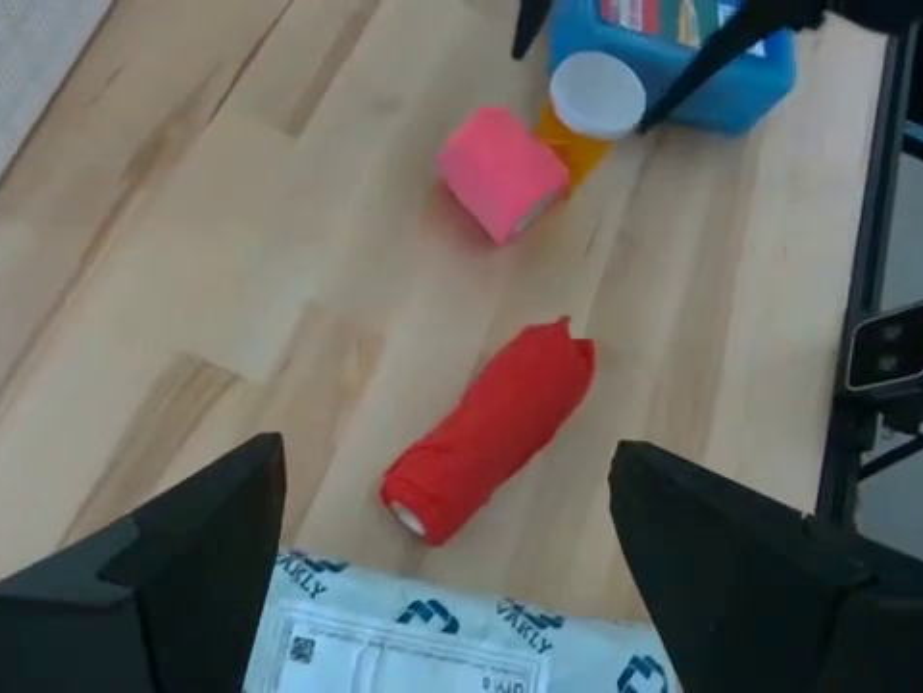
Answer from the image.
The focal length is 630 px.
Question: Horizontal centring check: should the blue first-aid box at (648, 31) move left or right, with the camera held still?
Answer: left

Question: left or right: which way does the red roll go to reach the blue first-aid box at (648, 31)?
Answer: right

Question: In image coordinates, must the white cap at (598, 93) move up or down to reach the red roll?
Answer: down

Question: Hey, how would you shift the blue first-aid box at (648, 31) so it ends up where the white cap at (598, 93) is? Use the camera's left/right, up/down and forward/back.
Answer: left by 4.5cm, then down by 5.6cm, then back by 4.8cm

